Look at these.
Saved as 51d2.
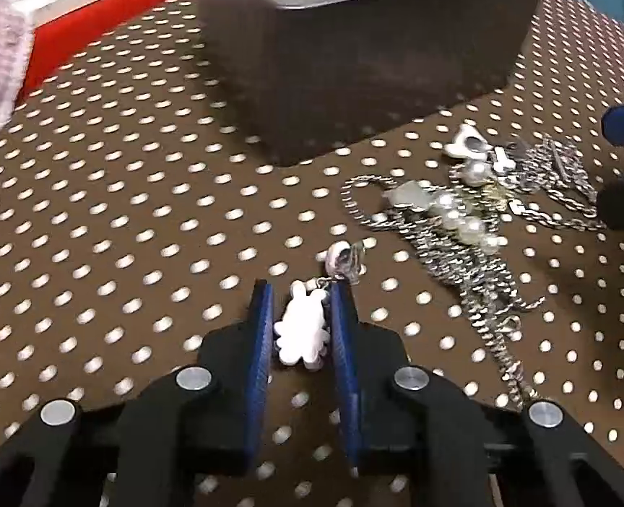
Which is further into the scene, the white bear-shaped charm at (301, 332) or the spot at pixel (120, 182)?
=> the spot at pixel (120, 182)
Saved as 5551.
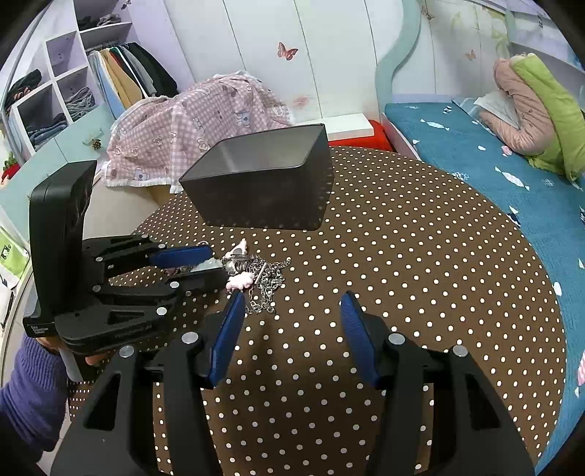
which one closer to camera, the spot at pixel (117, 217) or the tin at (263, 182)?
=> the tin at (263, 182)
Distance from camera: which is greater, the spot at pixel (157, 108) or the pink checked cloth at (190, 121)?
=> the spot at pixel (157, 108)
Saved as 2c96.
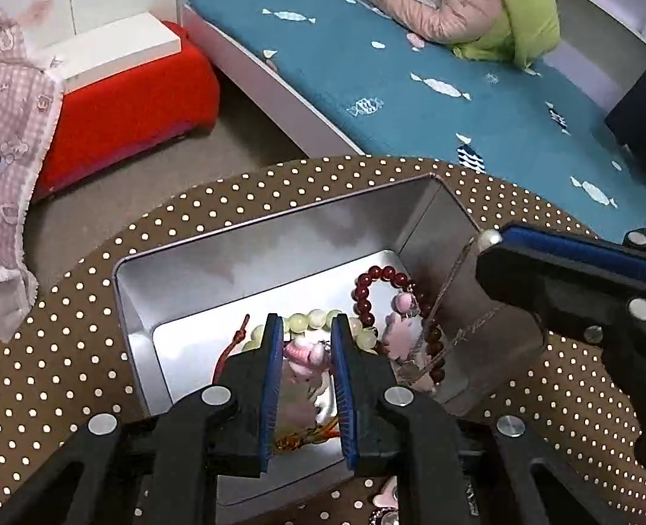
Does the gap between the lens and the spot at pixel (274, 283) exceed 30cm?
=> no
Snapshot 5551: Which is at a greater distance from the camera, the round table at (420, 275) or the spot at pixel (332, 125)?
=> the spot at pixel (332, 125)
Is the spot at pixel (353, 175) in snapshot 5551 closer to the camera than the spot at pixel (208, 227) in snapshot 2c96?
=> no
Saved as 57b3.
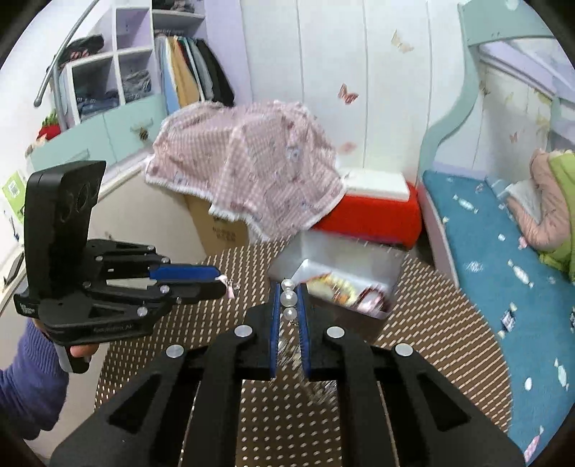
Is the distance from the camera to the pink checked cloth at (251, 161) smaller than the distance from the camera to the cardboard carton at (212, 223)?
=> yes
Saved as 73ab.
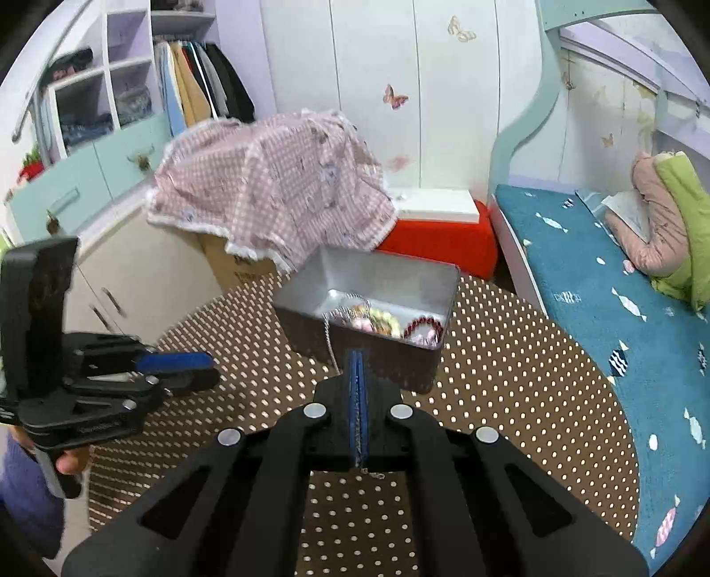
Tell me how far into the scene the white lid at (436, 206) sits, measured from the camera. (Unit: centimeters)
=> 118.0cm
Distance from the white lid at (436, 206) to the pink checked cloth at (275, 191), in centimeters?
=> 75.8cm
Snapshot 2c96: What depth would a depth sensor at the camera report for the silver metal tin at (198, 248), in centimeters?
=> 12.7cm
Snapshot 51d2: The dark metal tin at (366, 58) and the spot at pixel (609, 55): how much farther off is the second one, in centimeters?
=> 10.5cm
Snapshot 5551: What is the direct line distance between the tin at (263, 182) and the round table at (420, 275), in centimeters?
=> 14.5cm
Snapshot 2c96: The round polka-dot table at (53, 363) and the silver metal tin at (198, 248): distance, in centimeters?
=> 11.1cm
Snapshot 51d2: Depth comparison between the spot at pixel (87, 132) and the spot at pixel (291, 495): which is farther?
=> the spot at pixel (87, 132)
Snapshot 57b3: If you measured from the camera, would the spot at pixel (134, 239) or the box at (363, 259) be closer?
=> the box at (363, 259)
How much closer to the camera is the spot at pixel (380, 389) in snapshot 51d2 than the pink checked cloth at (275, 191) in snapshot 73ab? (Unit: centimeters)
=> 65.0cm
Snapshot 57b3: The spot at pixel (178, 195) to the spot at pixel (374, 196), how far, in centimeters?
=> 104.3cm
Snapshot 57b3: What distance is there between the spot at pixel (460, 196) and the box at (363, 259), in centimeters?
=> 113.0cm
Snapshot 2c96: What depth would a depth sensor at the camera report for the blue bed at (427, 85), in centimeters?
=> 85.4cm
